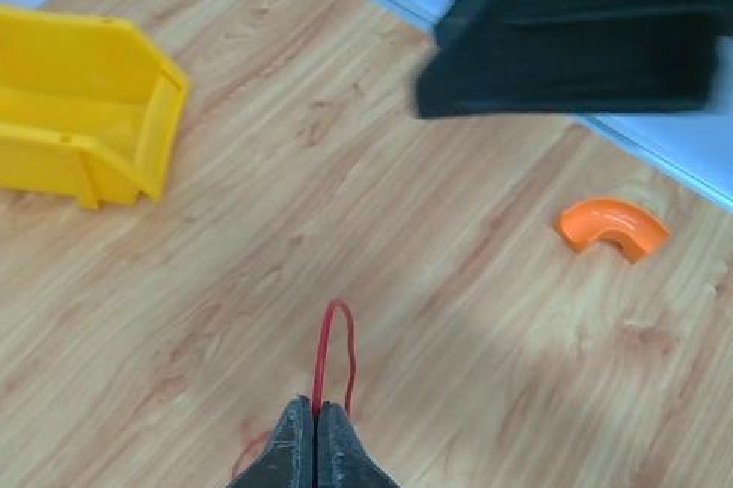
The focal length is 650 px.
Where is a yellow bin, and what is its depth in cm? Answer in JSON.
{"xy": [36, 97], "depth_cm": 53.6}
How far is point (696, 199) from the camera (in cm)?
55.1
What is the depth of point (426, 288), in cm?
49.2
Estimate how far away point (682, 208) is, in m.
0.55
